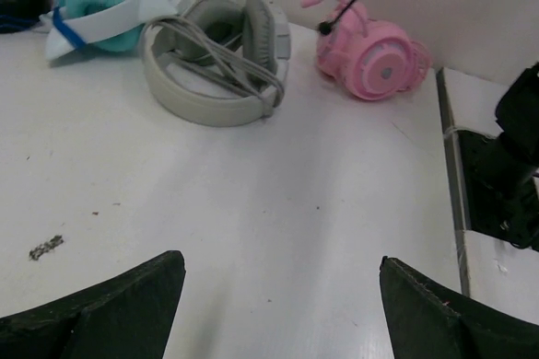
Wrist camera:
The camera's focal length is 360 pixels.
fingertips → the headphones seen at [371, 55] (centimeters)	42.0
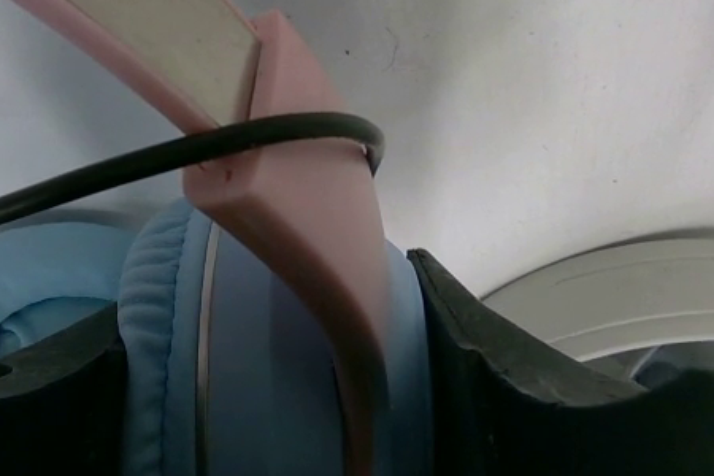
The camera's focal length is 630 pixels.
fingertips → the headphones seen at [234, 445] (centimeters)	6.7
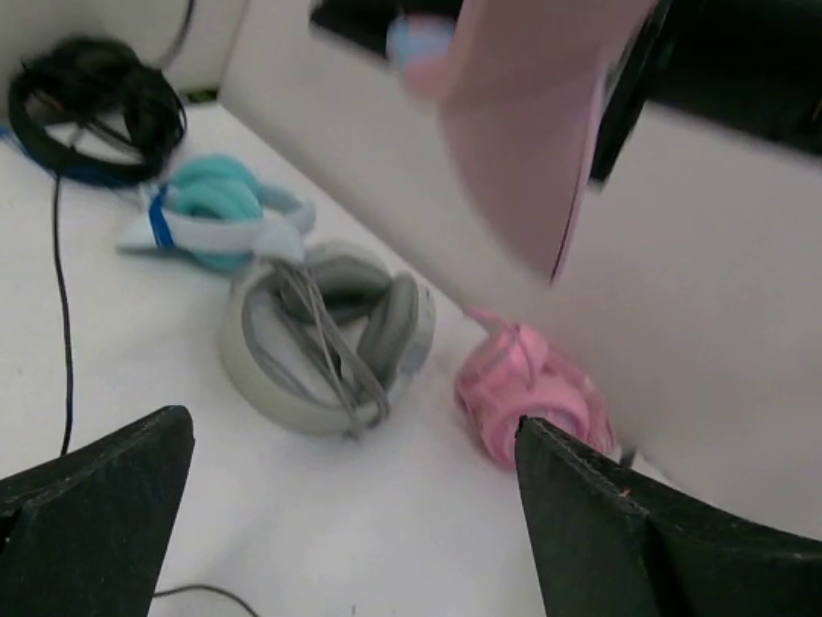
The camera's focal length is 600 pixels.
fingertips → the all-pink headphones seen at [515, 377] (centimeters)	43.9
